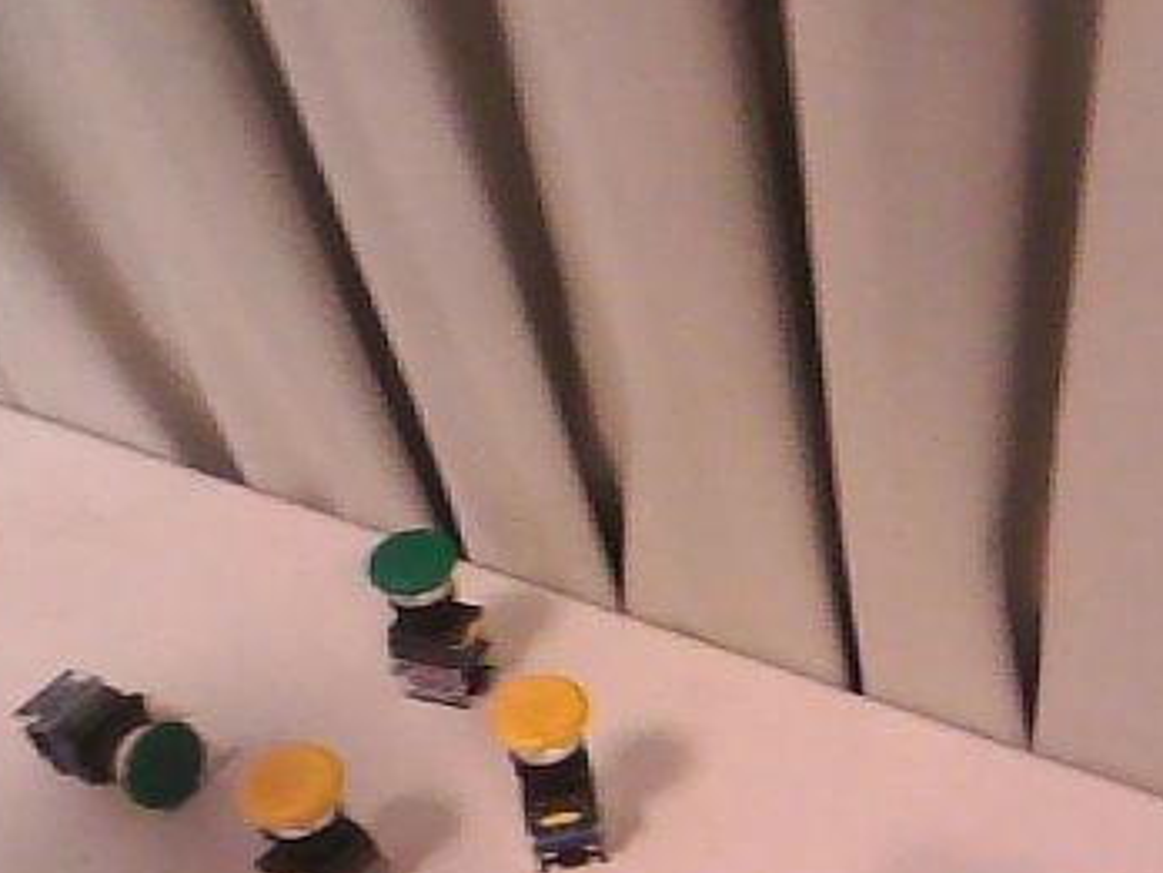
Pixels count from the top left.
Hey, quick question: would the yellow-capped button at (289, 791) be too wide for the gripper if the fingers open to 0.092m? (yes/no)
No
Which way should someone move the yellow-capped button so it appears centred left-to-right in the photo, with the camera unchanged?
right
